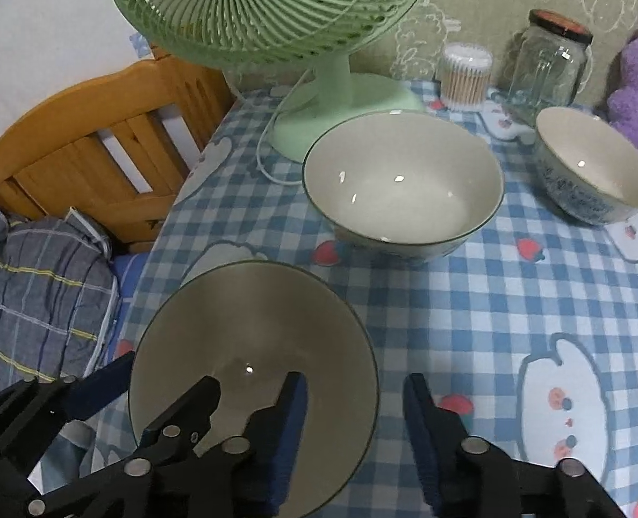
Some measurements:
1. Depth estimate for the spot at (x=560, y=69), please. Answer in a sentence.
The range from the camera to the spot at (x=560, y=69) is 22.7 cm.
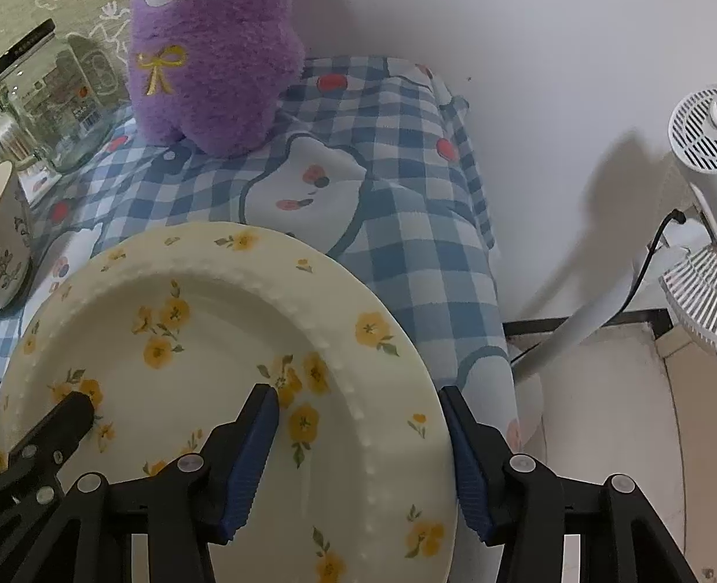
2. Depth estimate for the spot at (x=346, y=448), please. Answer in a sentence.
The range from the camera to the spot at (x=346, y=448) is 9.8 cm.
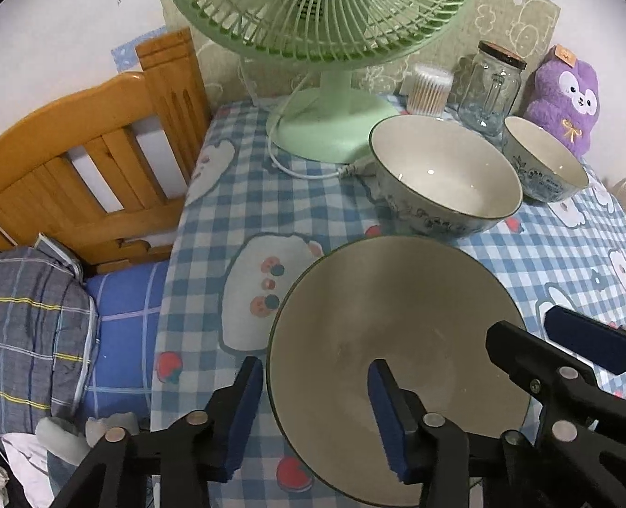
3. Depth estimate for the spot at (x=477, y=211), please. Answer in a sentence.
The range from the camera to the spot at (x=477, y=211) is 21.5 cm.
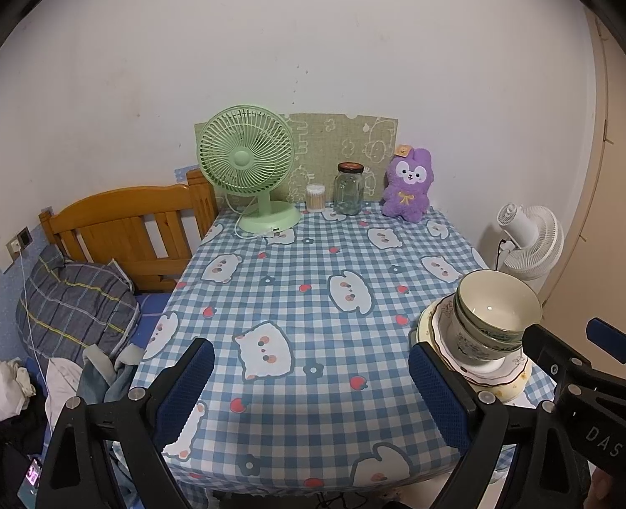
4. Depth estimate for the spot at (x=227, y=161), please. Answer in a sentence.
The range from the camera to the spot at (x=227, y=161) is 48.7 cm.
